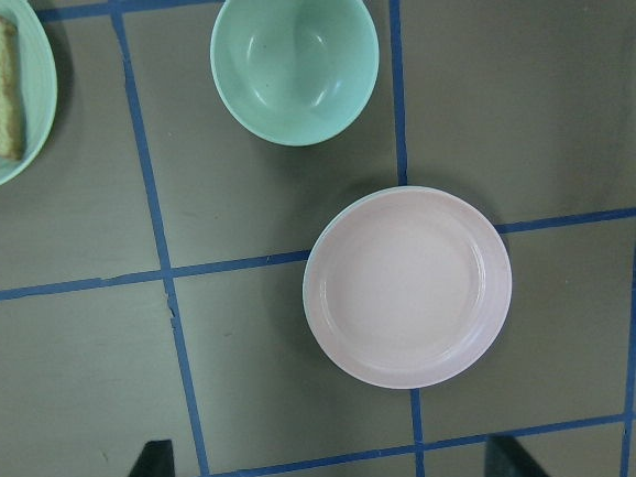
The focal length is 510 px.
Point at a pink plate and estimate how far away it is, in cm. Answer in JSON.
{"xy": [407, 278], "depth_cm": 51.4}
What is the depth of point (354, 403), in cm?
55.4
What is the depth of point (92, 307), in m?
0.508
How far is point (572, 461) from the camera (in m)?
0.592
